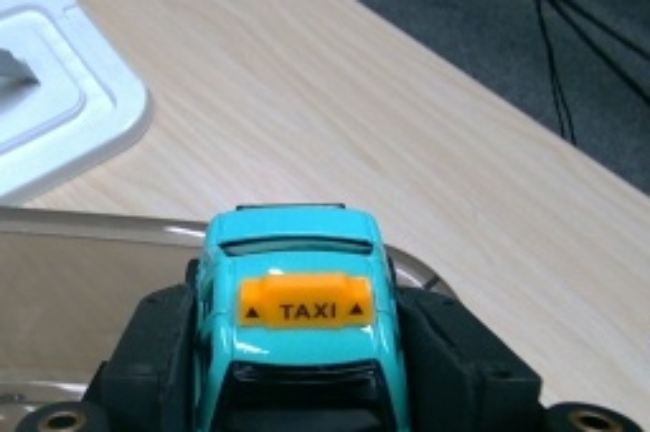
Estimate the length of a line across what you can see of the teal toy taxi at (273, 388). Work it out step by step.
Real span ≈ 3.2 cm
Endpoints: (194, 388), (404, 388)
Span in the image = 404 − 194 = 210 px
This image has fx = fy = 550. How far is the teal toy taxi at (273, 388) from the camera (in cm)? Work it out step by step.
Distance = focal length × real span ÷ span in the image = 550 × 3.2 ÷ 210 = 8.4 cm
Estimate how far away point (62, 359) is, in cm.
29.0
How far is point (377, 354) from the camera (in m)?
0.085
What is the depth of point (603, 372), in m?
0.302
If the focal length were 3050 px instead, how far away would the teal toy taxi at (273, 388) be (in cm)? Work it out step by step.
Distance = focal length × real span ÷ span in the image = 3050 × 3.2 ÷ 210 = 46.5 cm
